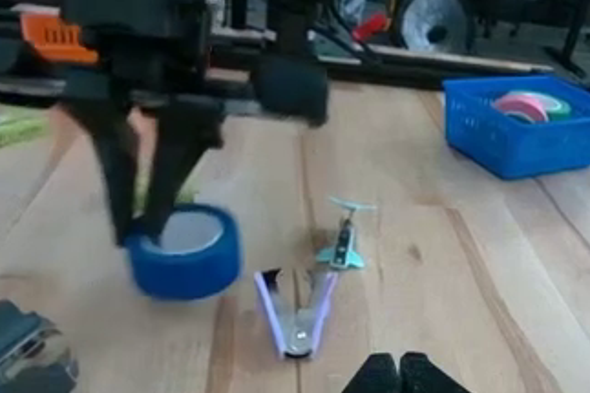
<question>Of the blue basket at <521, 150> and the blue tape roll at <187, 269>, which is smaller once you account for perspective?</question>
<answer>blue tape roll</answer>
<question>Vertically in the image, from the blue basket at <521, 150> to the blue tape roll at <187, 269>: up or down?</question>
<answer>down</answer>
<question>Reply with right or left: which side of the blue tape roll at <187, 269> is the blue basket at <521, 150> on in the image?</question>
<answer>right</answer>
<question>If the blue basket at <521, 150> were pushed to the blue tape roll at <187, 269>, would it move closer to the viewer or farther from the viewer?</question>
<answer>closer</answer>
